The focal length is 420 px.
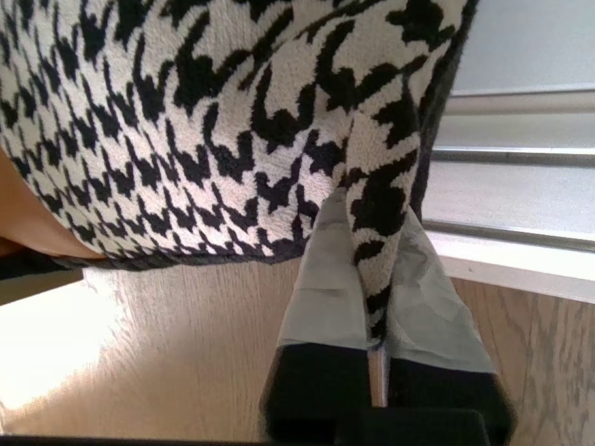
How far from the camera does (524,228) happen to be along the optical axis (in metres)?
0.202

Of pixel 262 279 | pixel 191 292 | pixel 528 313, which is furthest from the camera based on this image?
pixel 191 292

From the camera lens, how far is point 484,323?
0.958ft

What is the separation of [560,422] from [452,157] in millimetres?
209

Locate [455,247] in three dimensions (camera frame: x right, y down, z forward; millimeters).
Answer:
(87, 13, 227)

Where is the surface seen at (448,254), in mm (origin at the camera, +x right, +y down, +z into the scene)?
(85, 18, 232)

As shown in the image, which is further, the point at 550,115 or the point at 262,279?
the point at 262,279

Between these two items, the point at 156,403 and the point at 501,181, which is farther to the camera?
the point at 156,403

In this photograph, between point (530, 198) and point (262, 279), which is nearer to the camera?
point (530, 198)

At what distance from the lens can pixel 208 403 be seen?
1.758 ft

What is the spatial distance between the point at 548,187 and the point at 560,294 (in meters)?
0.057

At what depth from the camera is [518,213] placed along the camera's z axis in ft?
0.664

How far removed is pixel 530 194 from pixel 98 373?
72.0 cm

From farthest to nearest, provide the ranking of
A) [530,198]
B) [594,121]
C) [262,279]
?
[262,279]
[530,198]
[594,121]

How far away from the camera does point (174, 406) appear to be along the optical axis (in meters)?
0.590

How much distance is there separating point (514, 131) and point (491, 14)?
5.4cm

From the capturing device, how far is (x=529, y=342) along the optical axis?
27.7cm

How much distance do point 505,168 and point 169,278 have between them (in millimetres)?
423

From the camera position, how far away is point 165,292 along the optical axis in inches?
21.02

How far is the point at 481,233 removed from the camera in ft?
0.709

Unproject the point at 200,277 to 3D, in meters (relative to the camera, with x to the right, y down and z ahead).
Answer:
(-0.109, 0.061, 0.484)

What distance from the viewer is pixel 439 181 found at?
223 mm

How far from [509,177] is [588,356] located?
0.484 ft
